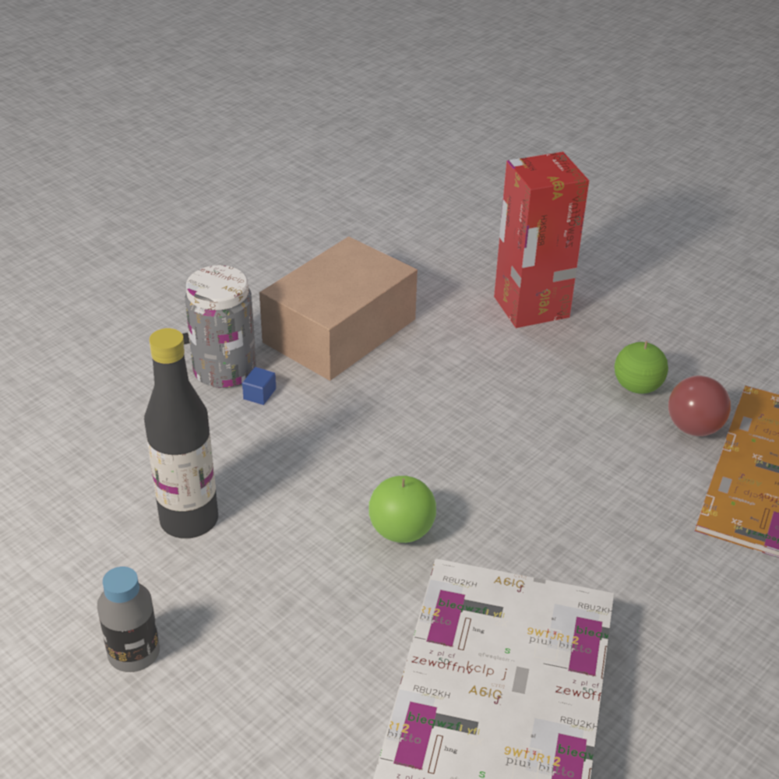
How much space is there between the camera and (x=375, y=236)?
5.352 feet

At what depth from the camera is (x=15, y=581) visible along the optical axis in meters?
1.159

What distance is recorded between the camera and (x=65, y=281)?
5.045 ft

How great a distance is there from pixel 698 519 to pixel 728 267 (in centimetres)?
48.6

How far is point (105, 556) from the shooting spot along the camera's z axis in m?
1.186

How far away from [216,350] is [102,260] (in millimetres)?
323

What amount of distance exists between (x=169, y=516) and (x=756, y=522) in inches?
23.31

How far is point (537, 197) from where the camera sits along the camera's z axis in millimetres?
1362

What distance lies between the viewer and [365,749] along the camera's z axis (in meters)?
1.026

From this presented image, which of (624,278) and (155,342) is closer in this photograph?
(155,342)

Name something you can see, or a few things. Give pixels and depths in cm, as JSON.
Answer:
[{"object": "block", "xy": [259, 385], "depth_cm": 134.7}, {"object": "jar", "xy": [220, 326], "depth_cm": 131.9}]

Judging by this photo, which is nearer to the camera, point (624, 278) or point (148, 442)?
point (148, 442)

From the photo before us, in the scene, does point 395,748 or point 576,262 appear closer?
point 395,748

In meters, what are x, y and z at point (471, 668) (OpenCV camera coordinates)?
(0.072, 0.243, 1.049)

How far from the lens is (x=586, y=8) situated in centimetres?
223.0

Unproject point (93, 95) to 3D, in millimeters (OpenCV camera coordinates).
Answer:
(-473, -471, 1928)

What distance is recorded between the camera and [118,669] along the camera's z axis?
1083 millimetres

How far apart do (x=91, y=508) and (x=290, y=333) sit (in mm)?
314
